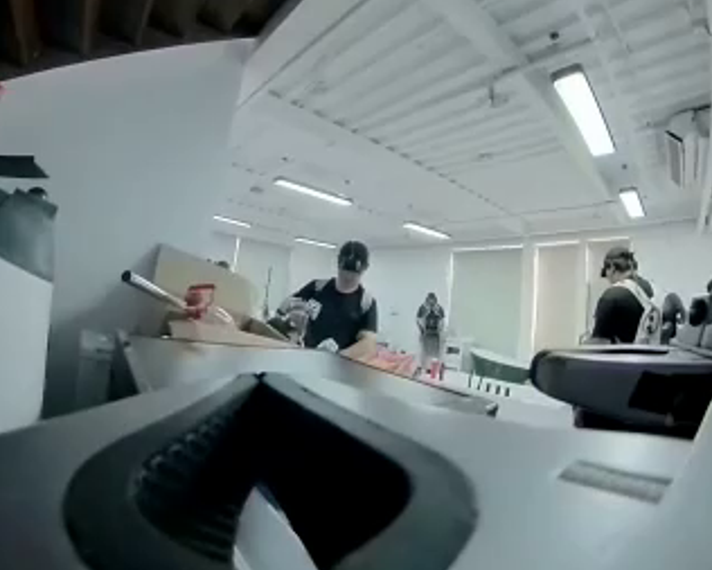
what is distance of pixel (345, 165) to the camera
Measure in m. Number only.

3.817

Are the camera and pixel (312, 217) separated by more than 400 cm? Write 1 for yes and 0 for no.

1

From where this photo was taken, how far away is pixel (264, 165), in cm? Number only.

388.4

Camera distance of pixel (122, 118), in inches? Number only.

48.6

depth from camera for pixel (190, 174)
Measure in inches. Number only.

61.5

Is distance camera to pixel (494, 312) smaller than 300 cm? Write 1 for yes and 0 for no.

0

